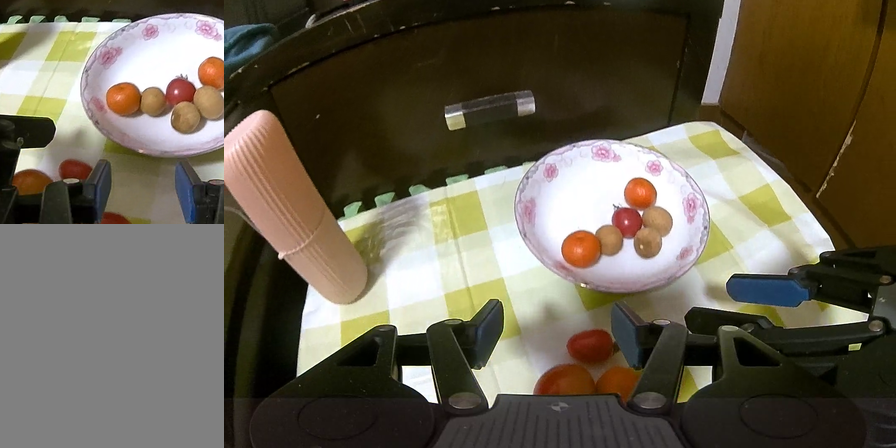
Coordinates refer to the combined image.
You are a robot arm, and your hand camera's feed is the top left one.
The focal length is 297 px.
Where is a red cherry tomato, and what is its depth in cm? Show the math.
Location: (180, 91)
Opposite edges: (165, 94), (195, 87)
Apparent size = √((195 − 165)² + (94 − 87)²) = 31 px
True size ≈ 2.8 cm
Distance from the camera = focal length × true size / apparent size = 297 × 2.8 / 31 = 26.8 cm
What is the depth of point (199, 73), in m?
0.286
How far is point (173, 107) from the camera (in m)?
0.281
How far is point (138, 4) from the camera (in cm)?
37.1
